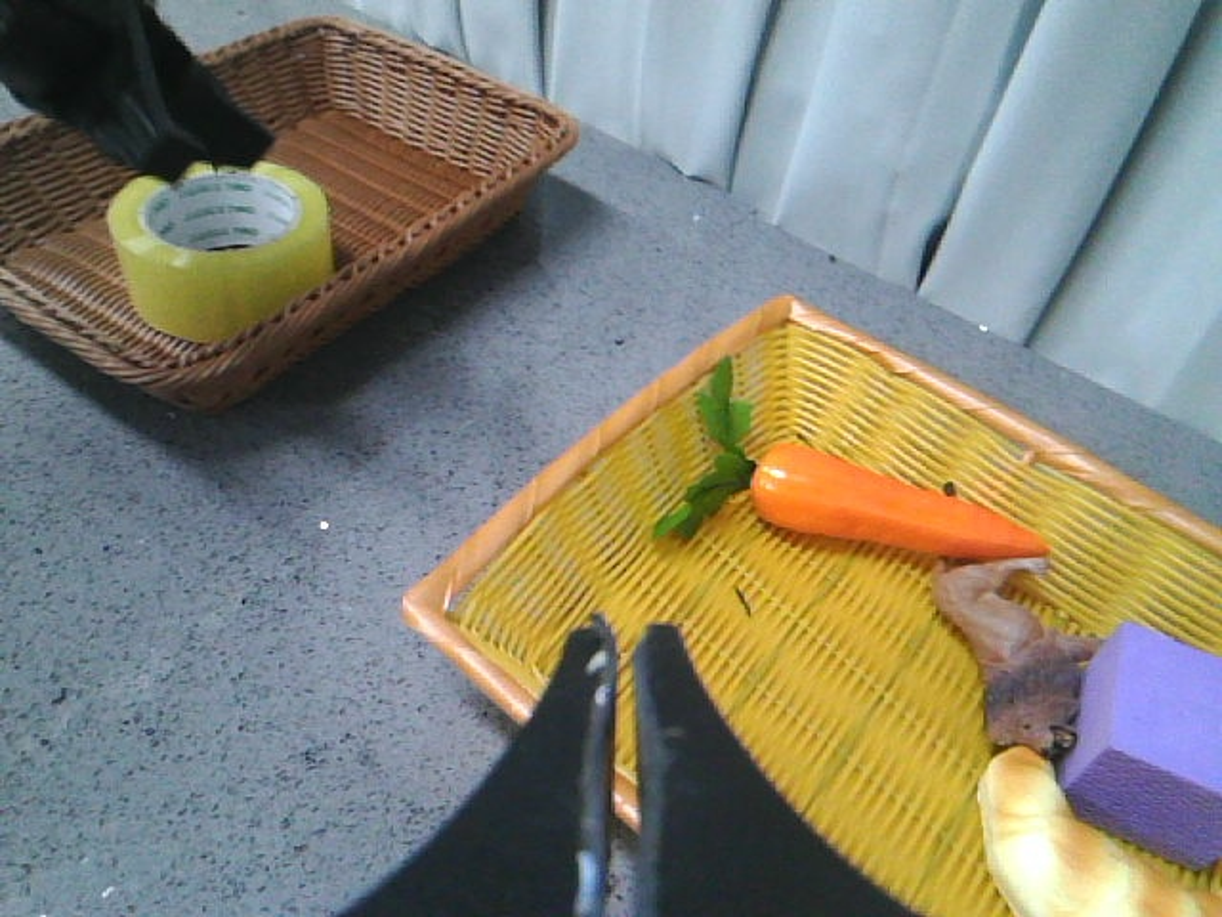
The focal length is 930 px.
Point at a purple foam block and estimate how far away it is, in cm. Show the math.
Position in the image: (1142, 765)
Edge pixels: (1134, 839), (1183, 644)
Size in the image = sqrt((1183 - 1134)^2 + (839 - 644)^2) = 201 px
Real size ≈ 7.7 cm
Depth = focal length * real size / size in the image = 930 * 7.7 / 201 = 35.6 cm
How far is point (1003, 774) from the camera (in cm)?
36.8
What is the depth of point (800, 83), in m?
0.63
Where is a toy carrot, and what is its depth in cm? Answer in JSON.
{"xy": [812, 491], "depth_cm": 44.3}
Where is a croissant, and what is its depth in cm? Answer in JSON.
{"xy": [1054, 868], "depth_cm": 33.3}
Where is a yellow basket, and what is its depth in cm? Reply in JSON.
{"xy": [829, 660], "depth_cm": 42.2}
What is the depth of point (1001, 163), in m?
0.55
